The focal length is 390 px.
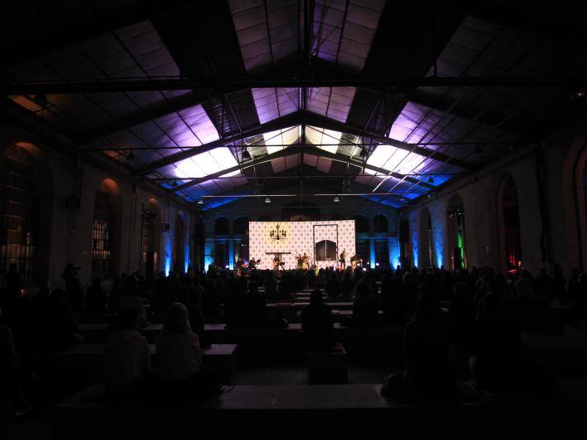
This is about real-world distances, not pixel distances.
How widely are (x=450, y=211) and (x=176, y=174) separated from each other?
11240 mm

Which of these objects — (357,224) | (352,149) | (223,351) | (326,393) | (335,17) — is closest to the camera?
(326,393)

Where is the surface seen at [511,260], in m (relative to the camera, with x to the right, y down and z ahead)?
(9.74, 1.80, 17.57)

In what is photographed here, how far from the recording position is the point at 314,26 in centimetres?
908

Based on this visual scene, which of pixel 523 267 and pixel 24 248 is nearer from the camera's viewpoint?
pixel 24 248

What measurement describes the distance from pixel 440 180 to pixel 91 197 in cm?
1334

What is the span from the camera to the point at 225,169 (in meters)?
17.7

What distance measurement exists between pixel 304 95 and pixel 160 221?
8.94 metres

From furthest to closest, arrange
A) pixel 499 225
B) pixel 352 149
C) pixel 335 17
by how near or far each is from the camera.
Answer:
1. pixel 352 149
2. pixel 499 225
3. pixel 335 17

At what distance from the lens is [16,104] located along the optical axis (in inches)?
319

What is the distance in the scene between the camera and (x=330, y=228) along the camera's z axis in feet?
71.5

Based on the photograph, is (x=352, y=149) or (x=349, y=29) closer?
(x=349, y=29)

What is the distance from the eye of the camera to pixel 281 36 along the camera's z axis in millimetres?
9163

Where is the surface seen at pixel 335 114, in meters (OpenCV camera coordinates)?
(1.43, -3.54, 13.26)

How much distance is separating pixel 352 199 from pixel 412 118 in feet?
41.2

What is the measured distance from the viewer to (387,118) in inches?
449

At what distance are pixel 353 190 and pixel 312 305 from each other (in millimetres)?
19706

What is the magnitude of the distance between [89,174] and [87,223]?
1374 mm

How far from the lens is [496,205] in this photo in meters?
13.2

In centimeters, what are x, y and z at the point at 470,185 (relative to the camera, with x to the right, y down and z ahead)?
(660, -129, 1465)

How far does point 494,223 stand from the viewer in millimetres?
13101

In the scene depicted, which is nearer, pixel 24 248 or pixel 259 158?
pixel 24 248

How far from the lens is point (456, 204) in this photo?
16.9 meters
